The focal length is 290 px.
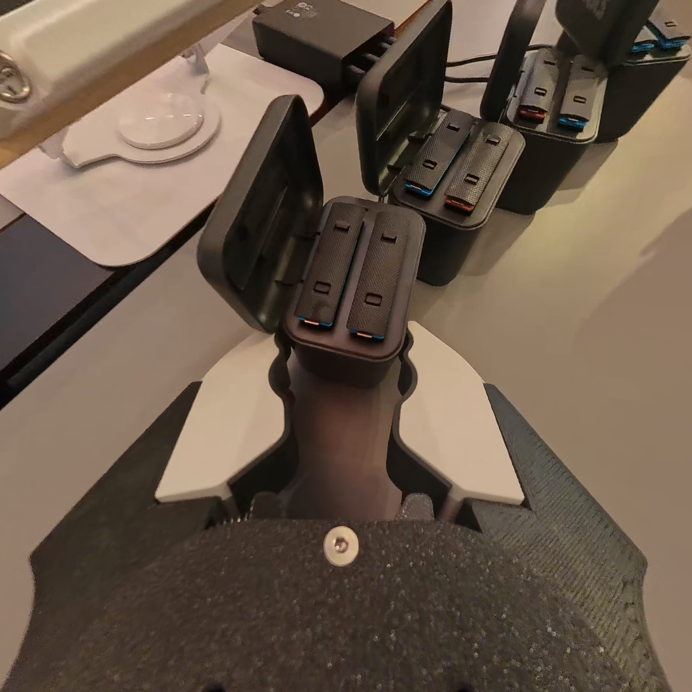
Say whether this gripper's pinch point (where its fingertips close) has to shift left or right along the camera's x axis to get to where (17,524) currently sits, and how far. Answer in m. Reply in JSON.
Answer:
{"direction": "left", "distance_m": 0.149}

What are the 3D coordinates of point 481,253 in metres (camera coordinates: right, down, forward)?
(0.086, -0.059, 0.184)

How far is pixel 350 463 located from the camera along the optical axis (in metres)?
0.140

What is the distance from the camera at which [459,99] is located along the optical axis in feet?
0.784

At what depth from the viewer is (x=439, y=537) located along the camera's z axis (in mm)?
50

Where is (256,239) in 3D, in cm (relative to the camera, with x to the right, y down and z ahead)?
(-3.1, -3.7, 10.1)

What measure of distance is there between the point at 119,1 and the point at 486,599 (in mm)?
171

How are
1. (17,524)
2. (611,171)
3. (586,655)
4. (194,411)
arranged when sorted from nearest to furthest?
(586,655) → (194,411) → (17,524) → (611,171)

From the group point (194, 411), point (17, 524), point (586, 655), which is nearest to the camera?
point (586, 655)

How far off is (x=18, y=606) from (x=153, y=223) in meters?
0.204

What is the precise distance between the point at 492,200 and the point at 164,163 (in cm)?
22.7

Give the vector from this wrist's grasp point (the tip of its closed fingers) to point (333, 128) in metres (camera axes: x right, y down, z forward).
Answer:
(-0.009, -0.163, 0.087)

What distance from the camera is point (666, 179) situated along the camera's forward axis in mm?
201

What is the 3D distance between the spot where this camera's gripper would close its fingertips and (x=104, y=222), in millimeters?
183

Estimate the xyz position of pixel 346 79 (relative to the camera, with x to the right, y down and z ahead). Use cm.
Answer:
(0.1, -21.6, 23.5)

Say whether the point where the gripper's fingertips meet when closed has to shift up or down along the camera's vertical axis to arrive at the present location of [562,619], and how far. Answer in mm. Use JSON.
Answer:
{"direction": "down", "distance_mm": 49}

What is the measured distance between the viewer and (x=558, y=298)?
0.558 feet

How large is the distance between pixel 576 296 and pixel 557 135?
86 mm

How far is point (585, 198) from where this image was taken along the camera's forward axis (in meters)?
0.197

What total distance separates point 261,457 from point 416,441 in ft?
0.123

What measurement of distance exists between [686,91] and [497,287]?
10.24 inches

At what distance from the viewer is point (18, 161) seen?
0.711 feet

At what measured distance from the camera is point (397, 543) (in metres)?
0.049

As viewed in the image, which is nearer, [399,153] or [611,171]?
[399,153]

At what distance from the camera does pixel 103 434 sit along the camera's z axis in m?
0.147

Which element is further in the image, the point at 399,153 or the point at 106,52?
the point at 399,153

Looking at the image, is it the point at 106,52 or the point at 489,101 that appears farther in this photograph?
the point at 489,101
